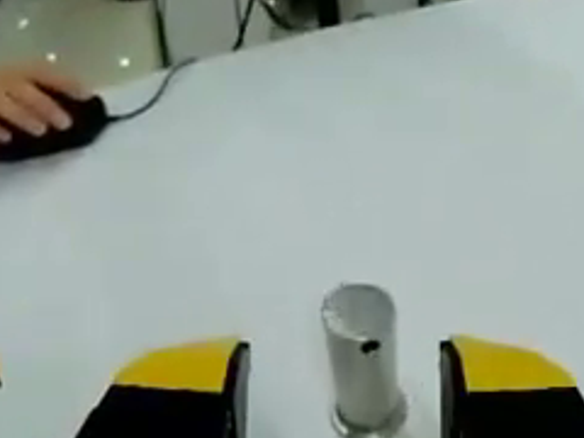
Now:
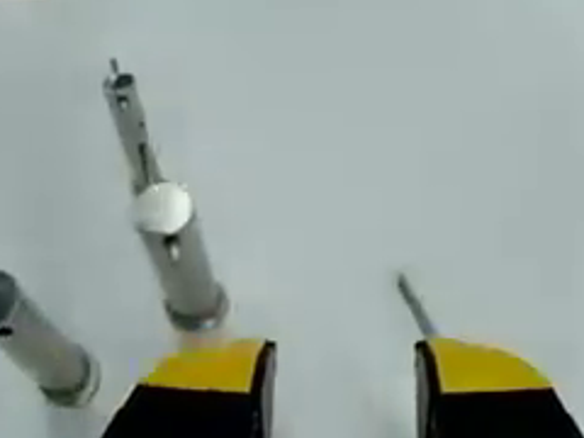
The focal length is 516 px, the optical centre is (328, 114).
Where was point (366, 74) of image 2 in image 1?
hidden
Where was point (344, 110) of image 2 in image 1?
out of view
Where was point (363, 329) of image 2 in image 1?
out of view
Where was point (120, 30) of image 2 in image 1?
[150, 316]
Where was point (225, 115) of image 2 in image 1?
out of view
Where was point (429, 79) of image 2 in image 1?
out of view
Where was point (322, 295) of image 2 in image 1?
out of view
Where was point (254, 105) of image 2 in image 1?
out of view
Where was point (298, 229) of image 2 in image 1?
out of view
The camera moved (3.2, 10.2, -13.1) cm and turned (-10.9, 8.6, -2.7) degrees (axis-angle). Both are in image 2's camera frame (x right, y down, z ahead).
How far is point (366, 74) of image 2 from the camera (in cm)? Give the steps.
In image 1: hidden, so can't triangulate
Depth ≈ 30.0 cm
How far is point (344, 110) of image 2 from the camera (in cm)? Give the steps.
In image 1: out of view, so can't triangulate
Depth ≈ 27.5 cm
